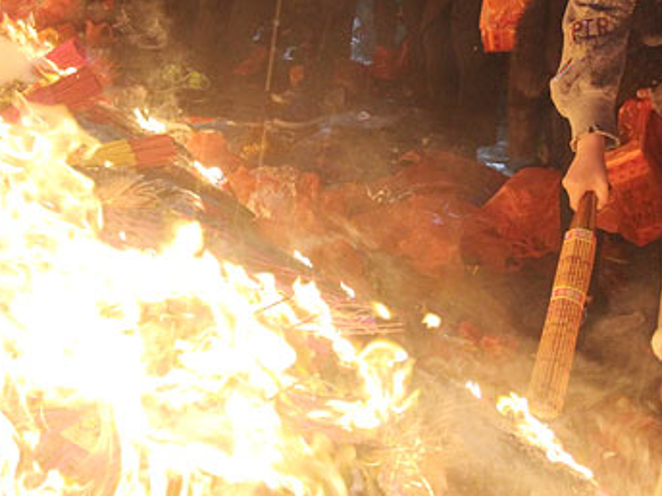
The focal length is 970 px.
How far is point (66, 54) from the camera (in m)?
5.863
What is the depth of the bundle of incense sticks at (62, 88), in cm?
480.5
